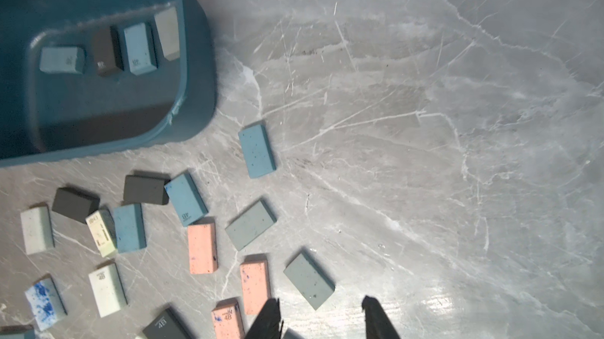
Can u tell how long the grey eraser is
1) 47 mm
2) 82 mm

1

